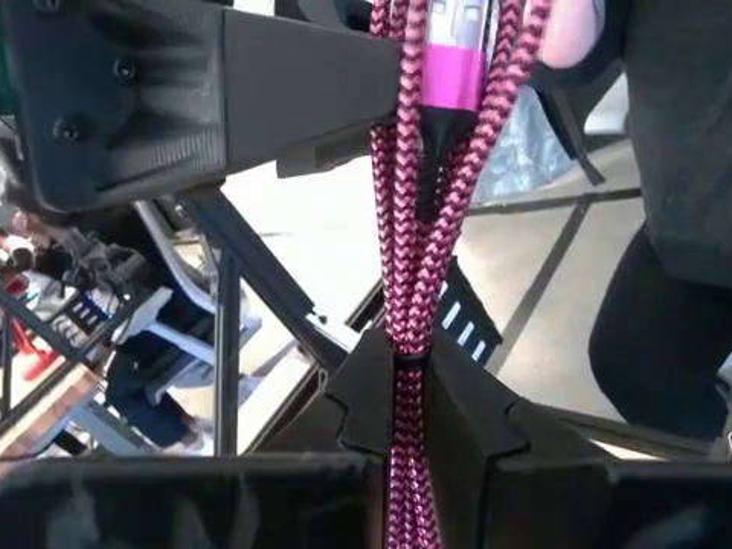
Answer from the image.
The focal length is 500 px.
camera range to the coil near (404, 349) - 9.5 cm.
the pink plug near (452, 61) depth estimate - 8.9 cm.
point (407, 476) camera distance - 9.4 cm.
point (609, 214) depth (from camera) - 204.4 cm.
sensor-to-point (138, 295) distance - 152.6 cm.
point (328, 199) depth (from camera) - 352.4 cm.
point (461, 32) z distance from camera - 8.8 cm.
measured depth of point (683, 237) - 70.9 cm.
